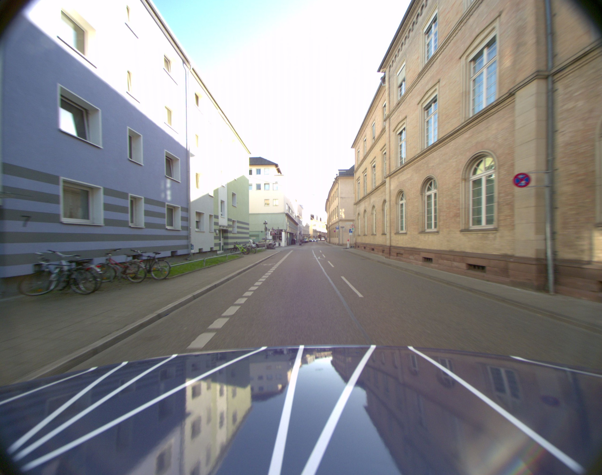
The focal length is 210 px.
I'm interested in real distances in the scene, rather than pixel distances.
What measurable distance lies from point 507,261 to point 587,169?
2889 millimetres

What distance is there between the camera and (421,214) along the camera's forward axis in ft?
36.9

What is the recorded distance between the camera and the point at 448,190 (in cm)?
918

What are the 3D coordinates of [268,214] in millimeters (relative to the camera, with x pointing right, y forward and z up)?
(-6443, 40148, 4864)

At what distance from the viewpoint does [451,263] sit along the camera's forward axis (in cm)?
890

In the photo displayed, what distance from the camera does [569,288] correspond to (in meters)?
5.29

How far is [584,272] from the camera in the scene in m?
5.03

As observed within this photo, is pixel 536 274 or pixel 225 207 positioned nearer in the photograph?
pixel 536 274

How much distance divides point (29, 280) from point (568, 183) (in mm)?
13651

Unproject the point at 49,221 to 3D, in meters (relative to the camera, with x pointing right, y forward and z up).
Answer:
(-7.21, 6.02, 0.53)

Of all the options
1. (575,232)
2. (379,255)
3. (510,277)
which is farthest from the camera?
(379,255)

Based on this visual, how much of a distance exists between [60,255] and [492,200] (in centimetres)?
1437

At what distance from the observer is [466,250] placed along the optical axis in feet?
27.0

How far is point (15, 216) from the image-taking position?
5.34m

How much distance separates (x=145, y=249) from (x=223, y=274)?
363 cm

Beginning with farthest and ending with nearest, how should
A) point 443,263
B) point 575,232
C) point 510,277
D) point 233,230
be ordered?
point 233,230 → point 443,263 → point 510,277 → point 575,232

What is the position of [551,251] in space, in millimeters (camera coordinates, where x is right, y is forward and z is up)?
(6385, 5423, -306)

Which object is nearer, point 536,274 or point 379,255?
point 536,274

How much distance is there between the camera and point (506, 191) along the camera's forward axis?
6.63m

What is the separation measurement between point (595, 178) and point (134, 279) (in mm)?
12887

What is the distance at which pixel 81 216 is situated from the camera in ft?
24.3

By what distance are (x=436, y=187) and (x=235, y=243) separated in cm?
1744
